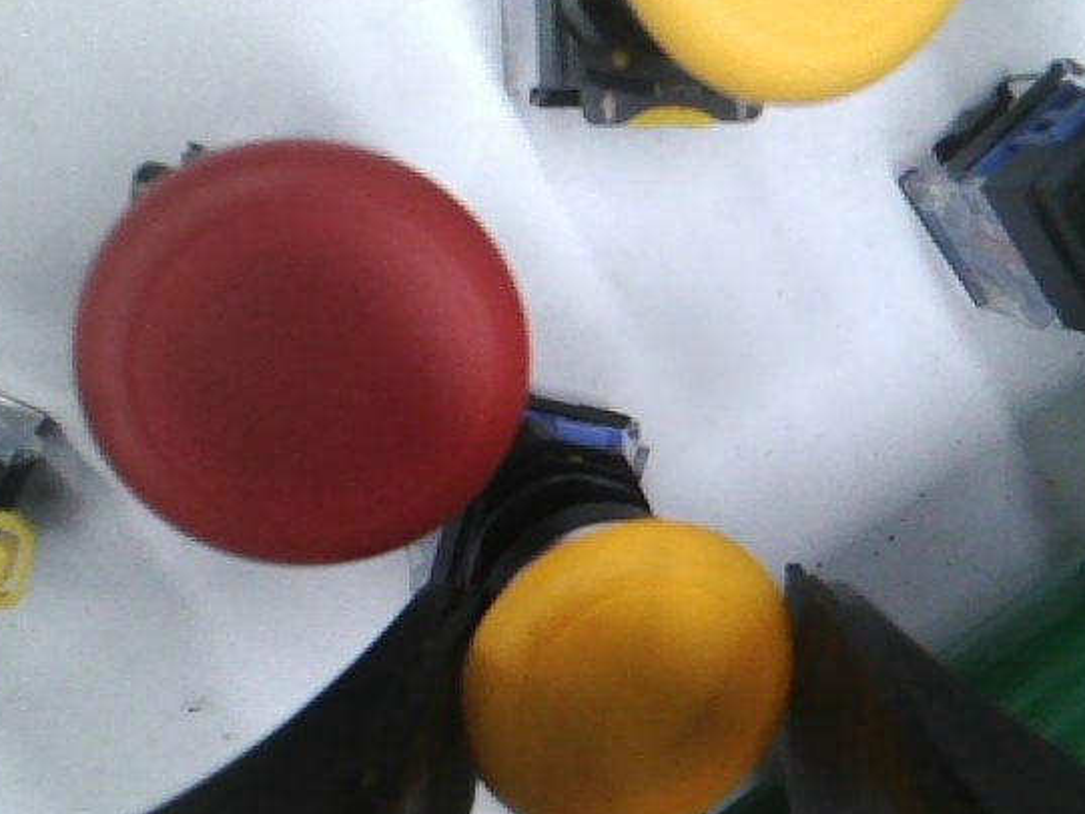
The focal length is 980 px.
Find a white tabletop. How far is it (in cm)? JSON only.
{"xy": [789, 371], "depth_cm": 18.6}
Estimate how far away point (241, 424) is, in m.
0.083
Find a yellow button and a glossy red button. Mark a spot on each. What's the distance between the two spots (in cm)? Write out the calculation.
Yellow button: at (622, 678), depth ≈ 10.4 cm
Glossy red button: at (299, 351), depth ≈ 8.3 cm
Difference in the image plane ≈ 4.3 cm
Depth difference = 10.4 − 8.3 = 2.1 cm
Straight-line distance = √(difference in the image plane² + depth difference²) = √(4.3² + 2.1²) = 4.8 cm
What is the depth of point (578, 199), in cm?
16.5
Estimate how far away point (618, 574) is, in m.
0.102
